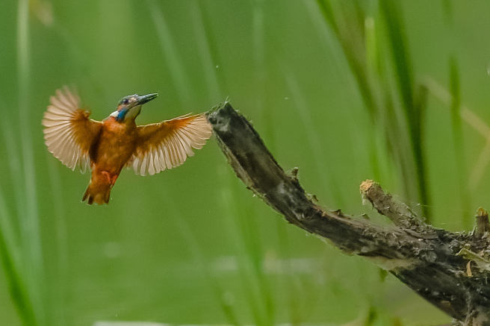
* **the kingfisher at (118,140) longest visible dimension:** 0.220 meters
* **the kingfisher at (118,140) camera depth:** 1.179 meters
